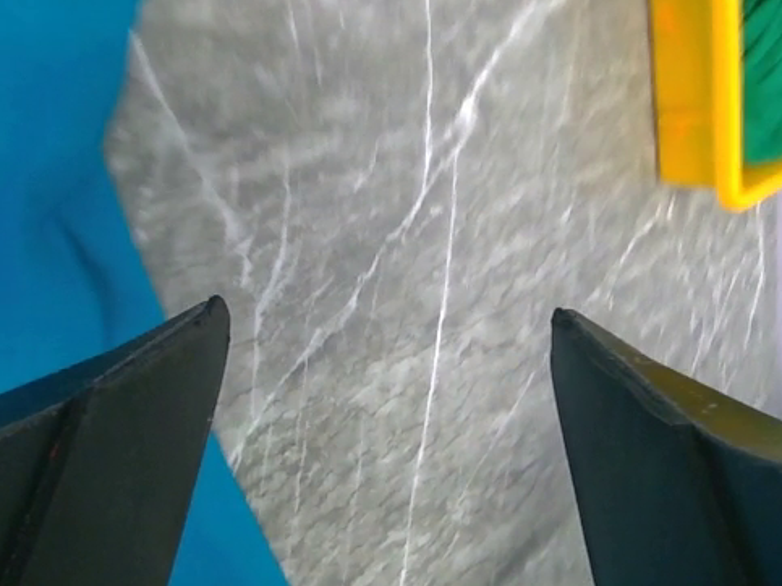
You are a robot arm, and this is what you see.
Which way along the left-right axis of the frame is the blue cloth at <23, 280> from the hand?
left
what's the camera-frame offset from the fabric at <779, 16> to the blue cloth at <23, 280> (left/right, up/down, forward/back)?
14.7 inches to the left, 6.4 inches down and 7.7 inches back
